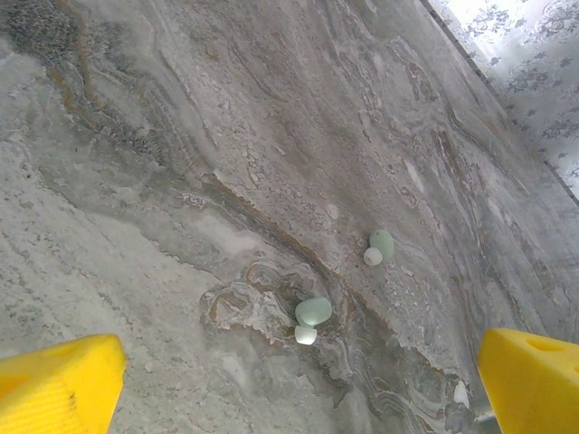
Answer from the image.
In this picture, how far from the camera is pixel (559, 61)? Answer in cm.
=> around 47.8 cm
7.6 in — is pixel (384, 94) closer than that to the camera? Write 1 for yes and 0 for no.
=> 0
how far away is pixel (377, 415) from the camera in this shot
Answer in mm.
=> around 215 mm
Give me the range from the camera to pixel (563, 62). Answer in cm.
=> around 47.8 cm
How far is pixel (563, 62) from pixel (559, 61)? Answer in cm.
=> around 0.5 cm
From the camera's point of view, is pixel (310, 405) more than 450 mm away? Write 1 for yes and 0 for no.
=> 0
